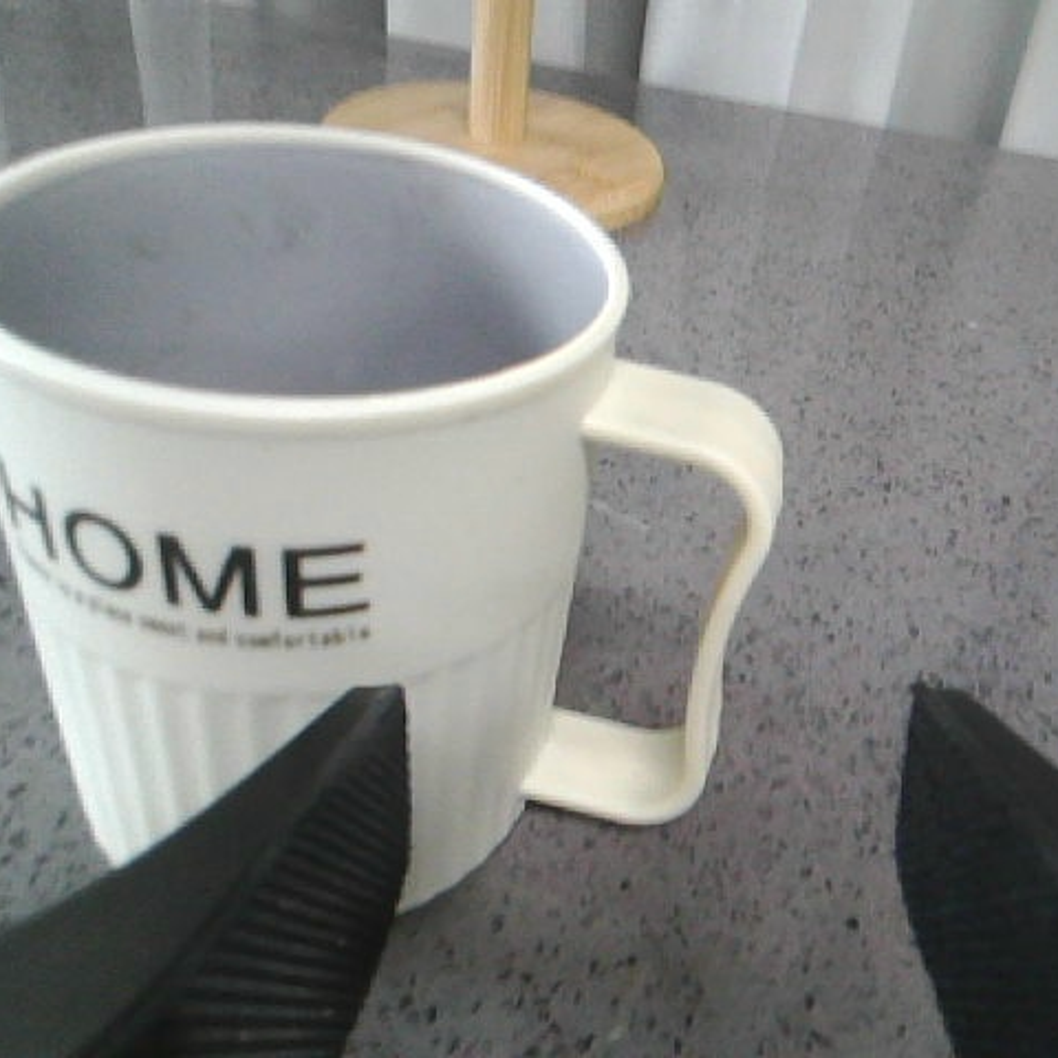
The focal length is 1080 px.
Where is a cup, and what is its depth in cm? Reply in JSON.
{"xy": [294, 375], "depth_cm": 19.1}
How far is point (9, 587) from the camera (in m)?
0.22
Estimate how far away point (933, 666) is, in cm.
23.9
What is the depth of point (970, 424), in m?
0.33
